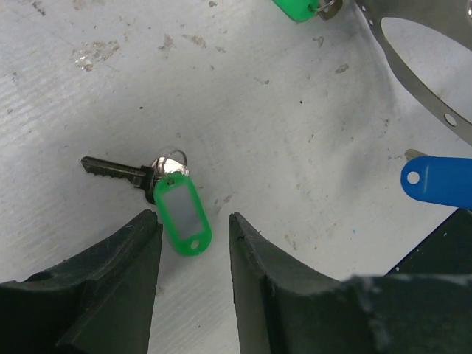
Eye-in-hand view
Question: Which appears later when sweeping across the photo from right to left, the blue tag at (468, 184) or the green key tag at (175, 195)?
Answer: the green key tag

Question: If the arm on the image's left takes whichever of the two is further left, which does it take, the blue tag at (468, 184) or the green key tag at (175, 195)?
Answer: the green key tag

